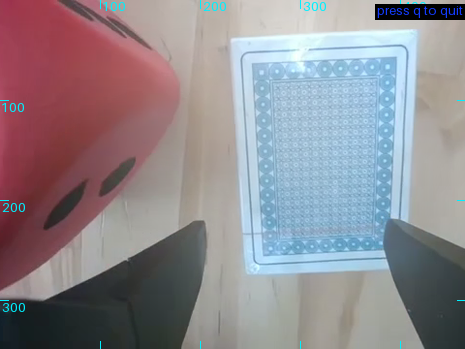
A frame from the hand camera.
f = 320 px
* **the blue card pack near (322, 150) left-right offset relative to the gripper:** 1.0 centimetres right
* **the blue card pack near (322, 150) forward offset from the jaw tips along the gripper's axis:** 1.7 centimetres
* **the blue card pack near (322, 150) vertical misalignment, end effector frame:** 2.5 centimetres up
